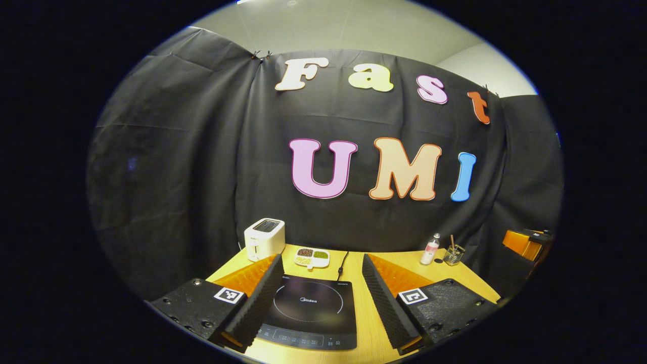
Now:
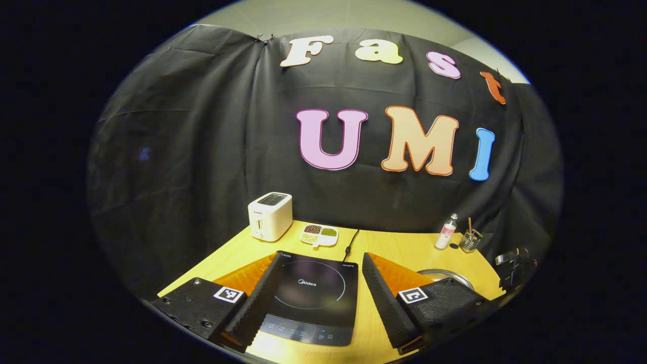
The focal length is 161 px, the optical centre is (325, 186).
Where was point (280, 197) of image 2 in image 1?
[273, 224]
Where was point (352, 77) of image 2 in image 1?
[343, 107]
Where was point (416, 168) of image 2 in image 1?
[401, 195]
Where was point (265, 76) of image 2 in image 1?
[259, 99]
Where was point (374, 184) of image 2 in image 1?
[362, 211]
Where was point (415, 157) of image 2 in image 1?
[400, 185]
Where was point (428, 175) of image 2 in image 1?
[412, 200]
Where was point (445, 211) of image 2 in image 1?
[428, 230]
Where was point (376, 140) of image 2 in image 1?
[364, 170]
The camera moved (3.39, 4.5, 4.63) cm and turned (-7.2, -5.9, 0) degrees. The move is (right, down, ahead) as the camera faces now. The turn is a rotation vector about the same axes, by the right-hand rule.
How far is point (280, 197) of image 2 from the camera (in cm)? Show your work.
In image 1: (273, 224)
Lens distortion: too large to triangulate
Depth by eye ≈ 65.7 cm
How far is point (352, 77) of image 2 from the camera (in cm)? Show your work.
In image 1: (343, 107)
Lens distortion: too large to triangulate
Depth by eye ≈ 54.3 cm
